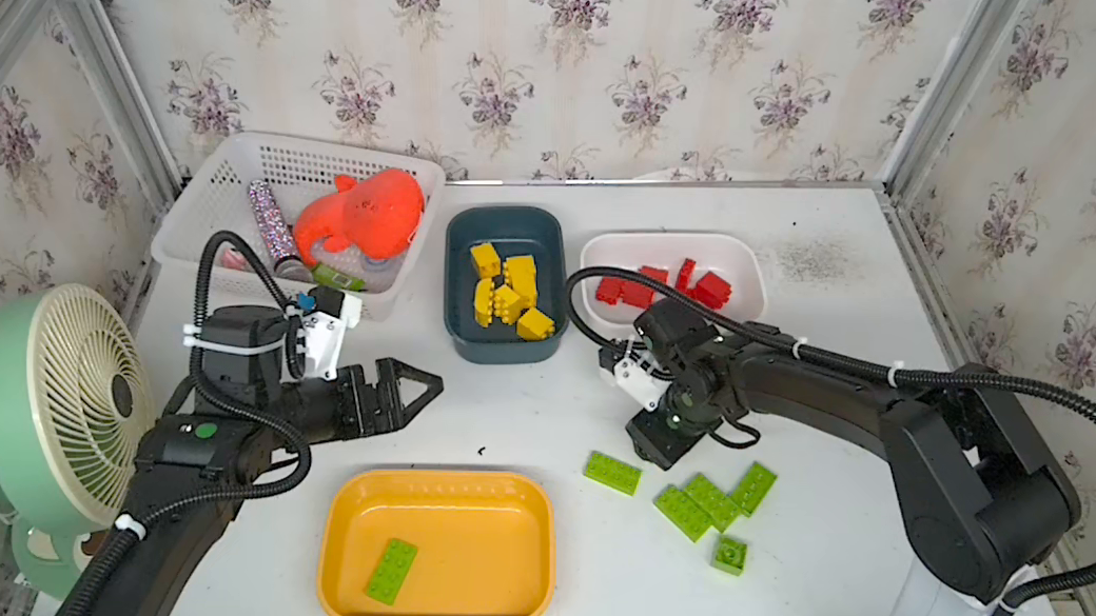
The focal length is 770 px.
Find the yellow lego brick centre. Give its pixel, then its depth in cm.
(519, 272), 109.3 cm
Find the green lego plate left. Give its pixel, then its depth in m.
(388, 577), 0.833 m
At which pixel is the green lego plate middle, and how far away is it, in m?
(720, 507), 0.886 m
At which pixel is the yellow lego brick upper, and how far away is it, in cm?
(533, 324), 103.4 cm
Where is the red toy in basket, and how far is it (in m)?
(377, 216), 1.071 m
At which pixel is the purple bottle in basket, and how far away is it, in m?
(276, 232), 1.106 m
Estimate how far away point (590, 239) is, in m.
1.090
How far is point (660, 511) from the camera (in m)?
0.898
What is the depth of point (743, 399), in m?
0.679
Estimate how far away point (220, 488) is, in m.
0.541
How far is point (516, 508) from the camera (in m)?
0.881
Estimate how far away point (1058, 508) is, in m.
0.499
